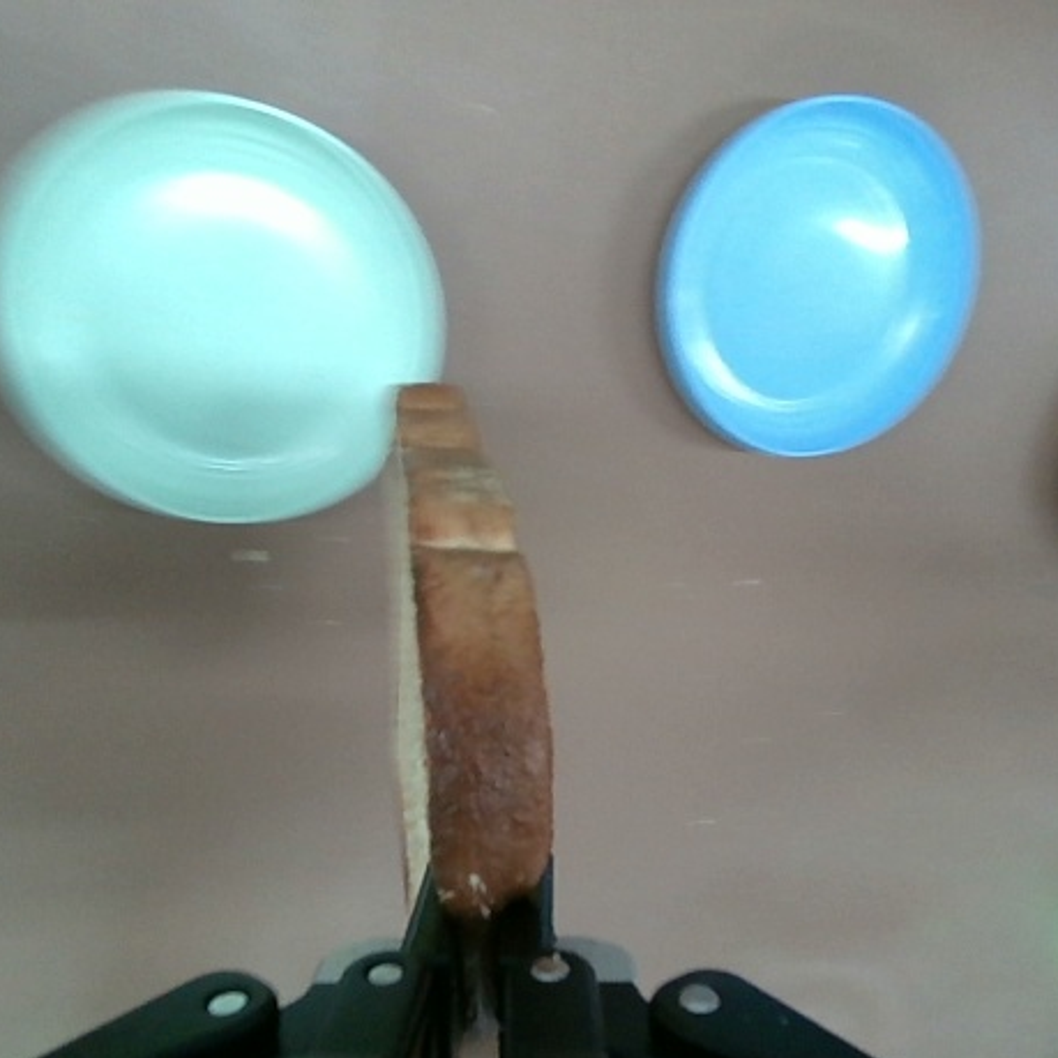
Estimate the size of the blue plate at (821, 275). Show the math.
Real size ≈ 19.7 cm
Edge pixels: (819, 97), (819, 455)
Size in the image = 455 - 97 = 358 px
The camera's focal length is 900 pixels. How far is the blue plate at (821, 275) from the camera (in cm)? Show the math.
Depth = focal length * real size / size in the image = 900 * 19.7 / 358 = 49.5 cm
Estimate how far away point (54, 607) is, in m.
0.48
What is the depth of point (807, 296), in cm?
52.1
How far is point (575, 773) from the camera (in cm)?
61.3
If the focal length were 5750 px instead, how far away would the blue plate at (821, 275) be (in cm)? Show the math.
Depth = focal length * real size / size in the image = 5750 * 19.7 / 358 = 316.4 cm
